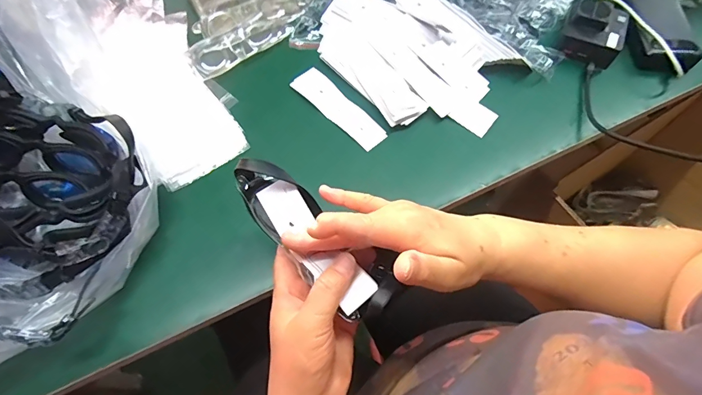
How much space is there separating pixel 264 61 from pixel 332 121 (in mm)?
140

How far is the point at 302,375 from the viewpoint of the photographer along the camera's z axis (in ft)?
0.919

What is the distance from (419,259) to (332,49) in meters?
0.353

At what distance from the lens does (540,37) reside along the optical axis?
1.778ft

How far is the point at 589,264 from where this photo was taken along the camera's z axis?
1.118ft

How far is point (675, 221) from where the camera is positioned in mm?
852

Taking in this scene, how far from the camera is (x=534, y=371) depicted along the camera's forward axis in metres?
0.252

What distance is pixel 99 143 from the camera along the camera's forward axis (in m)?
0.415

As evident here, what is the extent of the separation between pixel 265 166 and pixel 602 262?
0.986 ft

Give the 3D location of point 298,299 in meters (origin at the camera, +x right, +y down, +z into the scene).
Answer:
(-0.043, 0.084, 0.323)

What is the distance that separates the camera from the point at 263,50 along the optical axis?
53.5cm

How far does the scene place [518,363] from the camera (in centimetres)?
27.0

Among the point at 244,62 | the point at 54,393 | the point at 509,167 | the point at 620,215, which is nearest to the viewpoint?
the point at 54,393

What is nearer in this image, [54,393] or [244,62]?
[54,393]

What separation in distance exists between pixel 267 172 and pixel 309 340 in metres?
0.135

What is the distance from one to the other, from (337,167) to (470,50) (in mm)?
228

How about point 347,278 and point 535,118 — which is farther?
point 535,118

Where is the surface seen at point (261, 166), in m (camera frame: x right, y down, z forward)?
(-0.073, -0.025, 0.324)

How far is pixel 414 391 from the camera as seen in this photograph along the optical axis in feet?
1.095

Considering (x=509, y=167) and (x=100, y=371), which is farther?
(x=509, y=167)

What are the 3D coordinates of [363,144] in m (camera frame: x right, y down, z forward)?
(0.014, -0.063, 0.463)

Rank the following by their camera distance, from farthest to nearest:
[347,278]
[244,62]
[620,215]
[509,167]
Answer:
[620,215] > [244,62] > [509,167] > [347,278]

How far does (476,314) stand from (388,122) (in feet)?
1.074
